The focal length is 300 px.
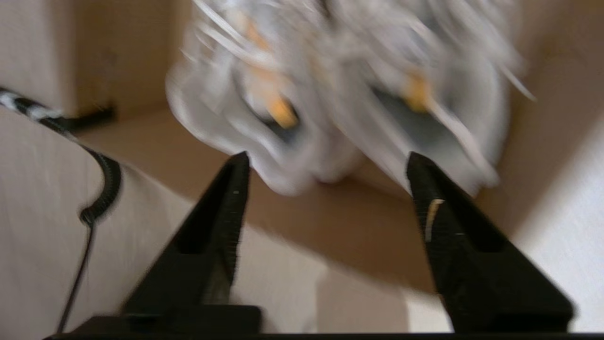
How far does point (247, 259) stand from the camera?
439mm

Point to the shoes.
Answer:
(330, 85)

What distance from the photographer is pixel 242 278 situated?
0.46m

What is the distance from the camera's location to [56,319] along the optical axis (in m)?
0.67

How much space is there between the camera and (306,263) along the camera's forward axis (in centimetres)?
40.5
